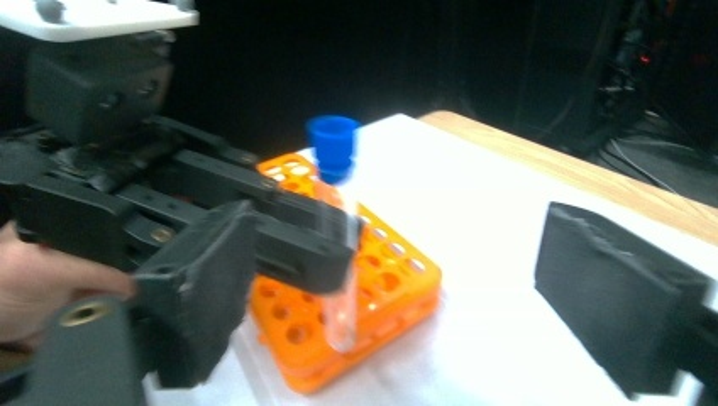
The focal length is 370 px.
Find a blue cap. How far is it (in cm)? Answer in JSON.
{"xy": [331, 129], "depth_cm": 11.4}
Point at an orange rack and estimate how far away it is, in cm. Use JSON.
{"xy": [397, 274], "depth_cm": 25.8}
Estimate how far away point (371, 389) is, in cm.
24.2
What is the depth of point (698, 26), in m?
1.438
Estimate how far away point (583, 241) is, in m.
0.077
